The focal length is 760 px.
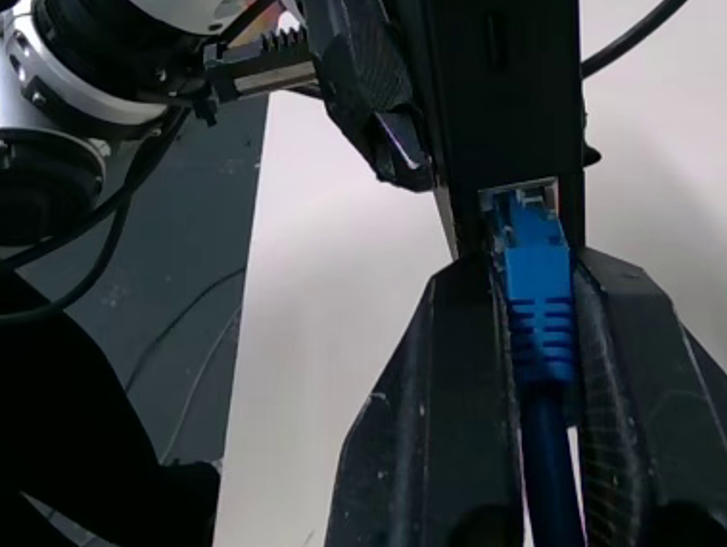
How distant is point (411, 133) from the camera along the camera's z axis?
0.110 metres

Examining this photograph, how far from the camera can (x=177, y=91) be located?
10.92 inches

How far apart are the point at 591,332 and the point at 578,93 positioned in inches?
1.43

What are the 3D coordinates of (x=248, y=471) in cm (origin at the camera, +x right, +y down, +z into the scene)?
(-5.0, 8.7, 35.5)

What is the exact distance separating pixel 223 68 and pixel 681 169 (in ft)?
0.752

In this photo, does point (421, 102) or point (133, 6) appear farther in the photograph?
point (133, 6)

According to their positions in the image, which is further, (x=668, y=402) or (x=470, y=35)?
(x=470, y=35)

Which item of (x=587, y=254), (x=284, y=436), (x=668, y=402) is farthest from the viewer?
(x=284, y=436)

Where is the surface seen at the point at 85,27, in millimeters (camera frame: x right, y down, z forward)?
(-92, -82, 255)

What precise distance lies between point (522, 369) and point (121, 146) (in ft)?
0.853

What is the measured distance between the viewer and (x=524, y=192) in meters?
0.101

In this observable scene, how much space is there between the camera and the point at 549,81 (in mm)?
94

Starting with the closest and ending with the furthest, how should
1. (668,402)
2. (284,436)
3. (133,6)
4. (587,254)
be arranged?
(668,402) → (587,254) → (133,6) → (284,436)

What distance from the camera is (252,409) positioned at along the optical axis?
377 millimetres

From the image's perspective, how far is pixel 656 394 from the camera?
65mm

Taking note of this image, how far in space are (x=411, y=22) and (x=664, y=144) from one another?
29.1 centimetres

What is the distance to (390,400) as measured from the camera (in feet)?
0.235

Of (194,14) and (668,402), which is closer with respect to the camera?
(668,402)

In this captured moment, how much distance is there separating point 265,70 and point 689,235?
0.204m

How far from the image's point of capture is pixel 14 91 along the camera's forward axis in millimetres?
274

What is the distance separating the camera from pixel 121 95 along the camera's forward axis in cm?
27.4

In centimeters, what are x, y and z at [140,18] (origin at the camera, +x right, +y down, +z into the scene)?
(-7.3, -8.4, 25.0)
